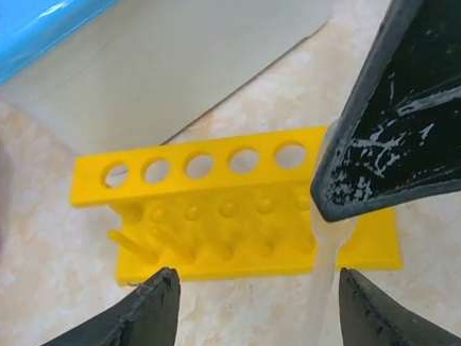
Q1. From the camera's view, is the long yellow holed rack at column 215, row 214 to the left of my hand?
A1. Yes

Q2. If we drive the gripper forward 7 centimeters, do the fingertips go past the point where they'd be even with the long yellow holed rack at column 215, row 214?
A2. No

